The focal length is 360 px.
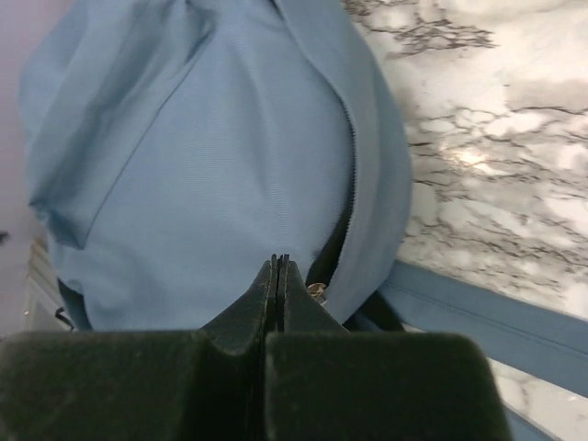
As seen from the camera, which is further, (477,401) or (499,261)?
(499,261)

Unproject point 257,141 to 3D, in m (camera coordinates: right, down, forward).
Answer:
(-0.023, -0.047, 0.209)

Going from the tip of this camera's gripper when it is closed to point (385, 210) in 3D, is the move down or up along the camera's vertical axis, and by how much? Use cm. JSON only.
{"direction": "up", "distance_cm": 2.7}

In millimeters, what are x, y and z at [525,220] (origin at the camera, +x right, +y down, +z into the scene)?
(150, -1, 234)

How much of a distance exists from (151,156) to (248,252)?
4.34 inches

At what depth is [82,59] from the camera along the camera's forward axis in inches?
9.76

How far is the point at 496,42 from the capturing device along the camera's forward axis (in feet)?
0.784

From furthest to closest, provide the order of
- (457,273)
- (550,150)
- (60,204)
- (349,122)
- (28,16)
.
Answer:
(28,16) > (60,204) > (457,273) > (550,150) > (349,122)

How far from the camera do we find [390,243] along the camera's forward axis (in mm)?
235

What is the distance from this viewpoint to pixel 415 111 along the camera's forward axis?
0.884ft

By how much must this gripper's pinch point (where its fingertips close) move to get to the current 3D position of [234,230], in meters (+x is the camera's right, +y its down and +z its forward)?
(-0.030, -0.015, 0.064)

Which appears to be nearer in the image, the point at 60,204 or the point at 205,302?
the point at 205,302

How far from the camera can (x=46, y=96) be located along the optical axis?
27.8cm

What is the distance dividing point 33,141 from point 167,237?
136mm

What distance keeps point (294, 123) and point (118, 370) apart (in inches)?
7.18

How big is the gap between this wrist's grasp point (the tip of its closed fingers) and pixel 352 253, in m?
0.058

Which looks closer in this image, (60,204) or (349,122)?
(349,122)

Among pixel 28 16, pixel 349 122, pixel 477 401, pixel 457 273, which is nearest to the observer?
pixel 477 401

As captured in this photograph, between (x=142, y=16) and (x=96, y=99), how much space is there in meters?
0.067

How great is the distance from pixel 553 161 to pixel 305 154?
160 mm

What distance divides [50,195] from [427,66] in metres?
0.314

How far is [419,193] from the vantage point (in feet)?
0.887

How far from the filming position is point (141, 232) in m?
0.261

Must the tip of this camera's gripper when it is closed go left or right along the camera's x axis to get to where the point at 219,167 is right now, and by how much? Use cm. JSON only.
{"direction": "left", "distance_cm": 4.1}

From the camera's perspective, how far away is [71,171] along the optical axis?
284 mm

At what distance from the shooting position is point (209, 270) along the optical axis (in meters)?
0.227

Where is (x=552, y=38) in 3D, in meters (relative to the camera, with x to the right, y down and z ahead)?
(0.160, -0.115, 0.222)
